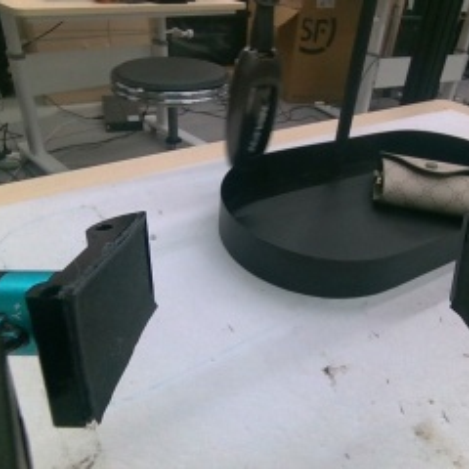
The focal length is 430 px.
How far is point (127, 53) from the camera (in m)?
1.73
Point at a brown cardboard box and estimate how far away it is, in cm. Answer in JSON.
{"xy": [315, 24], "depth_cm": 250.5}
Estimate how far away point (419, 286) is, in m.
0.28
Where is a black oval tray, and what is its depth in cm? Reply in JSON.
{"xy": [331, 245], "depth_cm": 31.2}
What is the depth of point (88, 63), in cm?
162.8
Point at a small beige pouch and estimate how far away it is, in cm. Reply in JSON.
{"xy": [423, 184], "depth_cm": 35.1}
